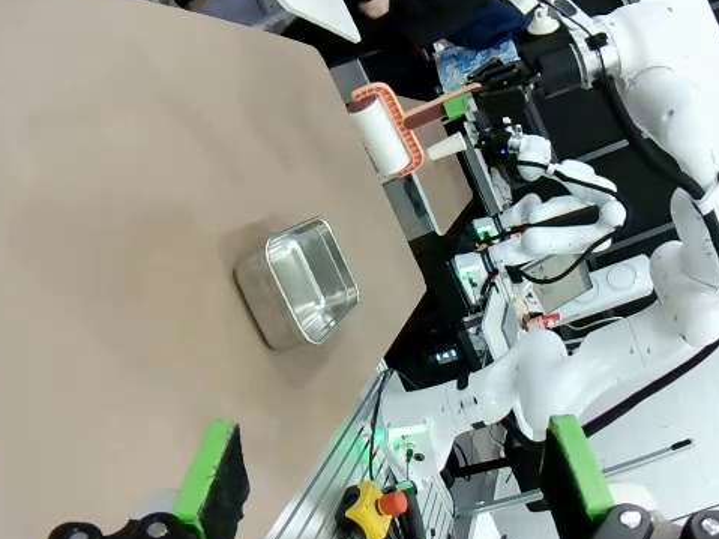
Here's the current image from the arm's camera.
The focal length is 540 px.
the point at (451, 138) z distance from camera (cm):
253
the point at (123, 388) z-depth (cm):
40
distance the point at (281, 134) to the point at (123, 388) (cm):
53
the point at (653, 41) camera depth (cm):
58
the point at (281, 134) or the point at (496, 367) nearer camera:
point at (281, 134)
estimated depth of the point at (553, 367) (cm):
95
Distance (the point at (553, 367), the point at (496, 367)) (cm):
13
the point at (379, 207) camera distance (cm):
111
